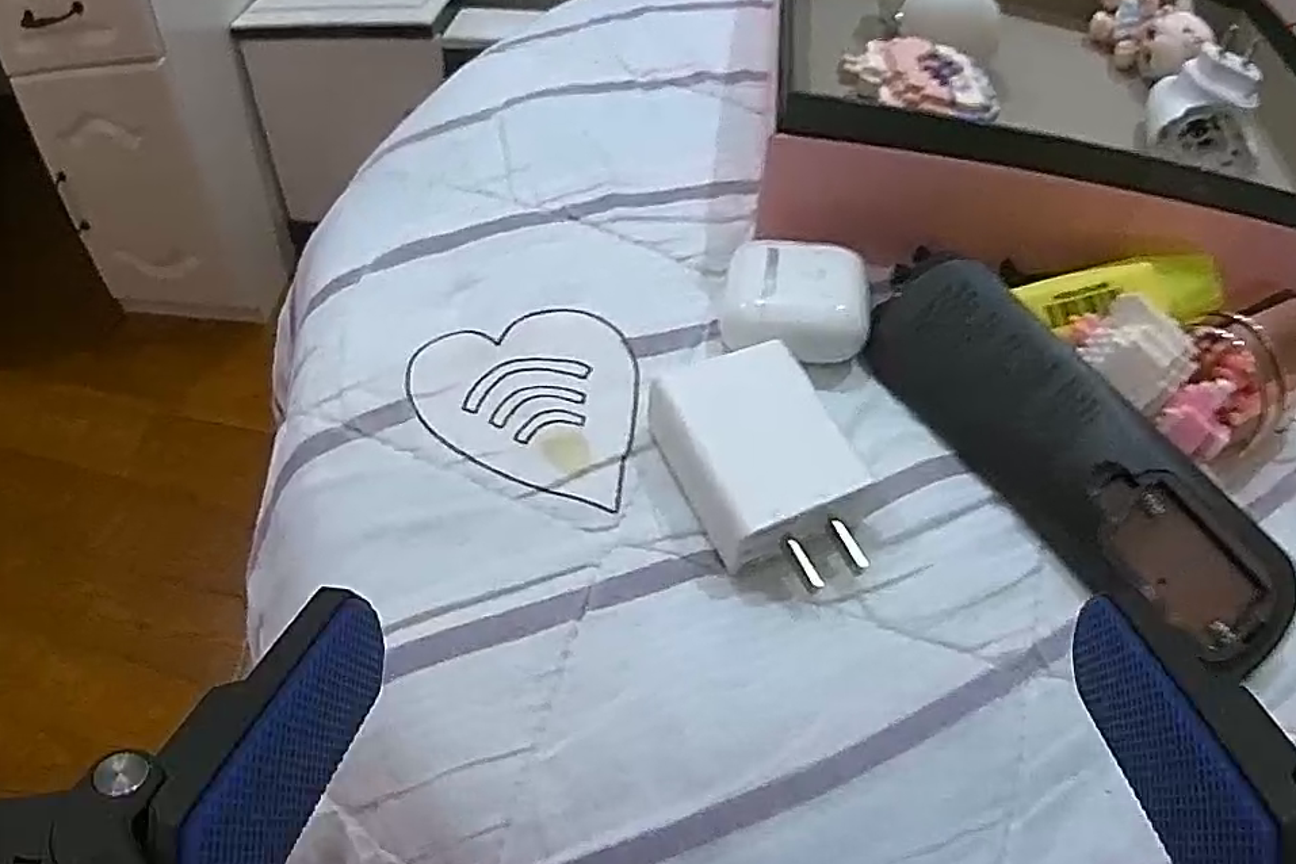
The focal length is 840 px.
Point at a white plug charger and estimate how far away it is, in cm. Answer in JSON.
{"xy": [744, 431], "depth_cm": 20.6}
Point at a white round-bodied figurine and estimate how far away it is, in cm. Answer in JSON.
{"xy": [947, 8], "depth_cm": 32.9}
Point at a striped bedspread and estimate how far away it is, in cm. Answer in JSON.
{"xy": [834, 859], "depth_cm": 15.2}
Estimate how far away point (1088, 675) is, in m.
0.102
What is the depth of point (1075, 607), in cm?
19.7
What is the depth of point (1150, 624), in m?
0.094
